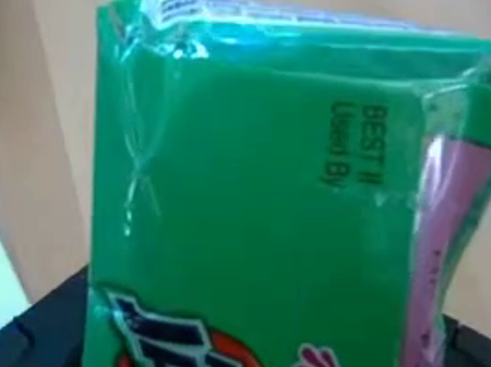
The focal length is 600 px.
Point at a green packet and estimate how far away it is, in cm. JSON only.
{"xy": [311, 130], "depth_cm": 5.5}
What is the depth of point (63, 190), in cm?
34.6
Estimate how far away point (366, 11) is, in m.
0.315
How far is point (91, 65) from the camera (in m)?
0.351
